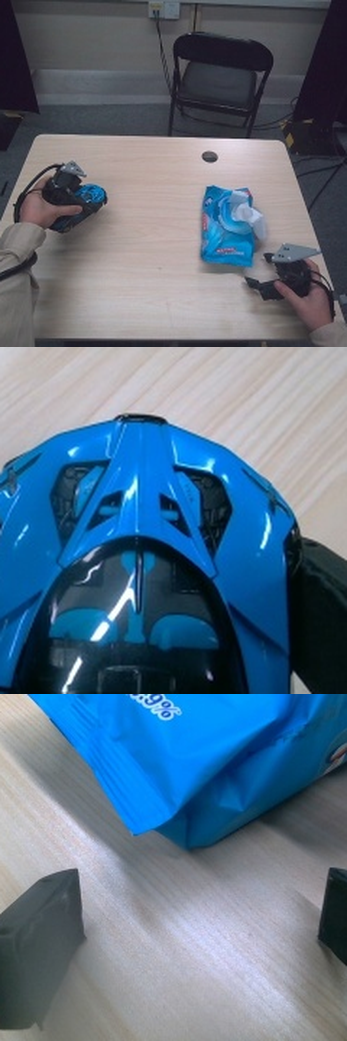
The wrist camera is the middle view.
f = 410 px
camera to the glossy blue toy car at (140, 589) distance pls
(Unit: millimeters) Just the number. 76
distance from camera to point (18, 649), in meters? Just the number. 0.069
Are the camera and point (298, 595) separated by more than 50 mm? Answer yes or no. yes
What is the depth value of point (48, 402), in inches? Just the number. 7.6
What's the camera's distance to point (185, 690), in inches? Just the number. 2.8
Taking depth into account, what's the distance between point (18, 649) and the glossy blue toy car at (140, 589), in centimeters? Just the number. 2.5
